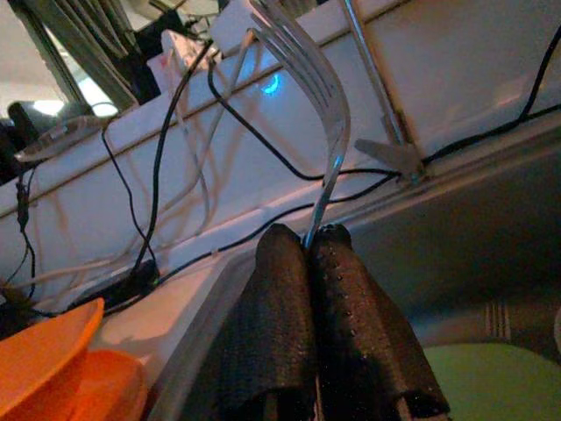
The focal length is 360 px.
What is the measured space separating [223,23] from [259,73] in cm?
7.1

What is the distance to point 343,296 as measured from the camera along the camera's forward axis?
67mm

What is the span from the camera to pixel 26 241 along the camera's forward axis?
58.5cm

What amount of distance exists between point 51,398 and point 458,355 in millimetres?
362

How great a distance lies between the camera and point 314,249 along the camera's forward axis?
0.085 meters

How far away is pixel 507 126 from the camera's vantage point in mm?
427

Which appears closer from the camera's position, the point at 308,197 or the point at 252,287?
the point at 252,287

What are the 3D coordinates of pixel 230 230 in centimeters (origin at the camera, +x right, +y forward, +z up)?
(-7.6, 53.3, -3.8)

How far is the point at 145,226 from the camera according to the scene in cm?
54.2

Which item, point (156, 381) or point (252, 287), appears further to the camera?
point (156, 381)

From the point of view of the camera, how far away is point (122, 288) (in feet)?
1.723

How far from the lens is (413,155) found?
38.4 centimetres

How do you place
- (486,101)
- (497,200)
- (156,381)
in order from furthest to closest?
(486,101), (497,200), (156,381)

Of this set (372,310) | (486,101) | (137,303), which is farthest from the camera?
(137,303)

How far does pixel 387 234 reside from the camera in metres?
0.401

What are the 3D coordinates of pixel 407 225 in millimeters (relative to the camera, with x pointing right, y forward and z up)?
(144, 395, -23)

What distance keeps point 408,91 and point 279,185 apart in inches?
8.41

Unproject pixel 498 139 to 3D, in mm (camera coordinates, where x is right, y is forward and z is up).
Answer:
(267, 424, 80)

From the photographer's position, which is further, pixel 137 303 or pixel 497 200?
pixel 137 303

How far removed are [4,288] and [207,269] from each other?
0.396m

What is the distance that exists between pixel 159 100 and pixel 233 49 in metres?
0.126

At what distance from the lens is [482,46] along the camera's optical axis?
41.8 cm

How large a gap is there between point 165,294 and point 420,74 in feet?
1.455
